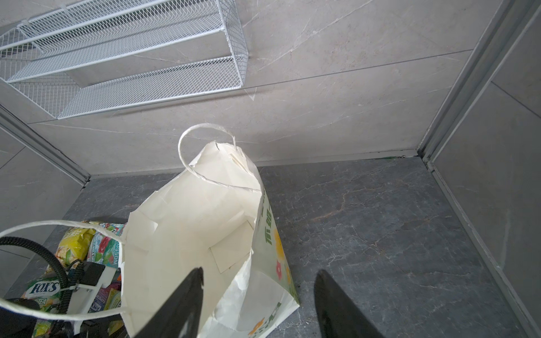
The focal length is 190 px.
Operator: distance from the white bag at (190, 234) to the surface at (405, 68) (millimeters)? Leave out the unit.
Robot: 515
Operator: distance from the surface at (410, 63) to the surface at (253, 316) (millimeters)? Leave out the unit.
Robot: 480
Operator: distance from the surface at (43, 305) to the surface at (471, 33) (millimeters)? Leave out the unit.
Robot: 998
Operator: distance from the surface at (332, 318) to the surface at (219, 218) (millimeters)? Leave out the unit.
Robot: 359
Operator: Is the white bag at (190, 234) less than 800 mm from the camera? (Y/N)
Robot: Y
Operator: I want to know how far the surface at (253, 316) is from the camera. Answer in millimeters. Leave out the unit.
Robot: 199
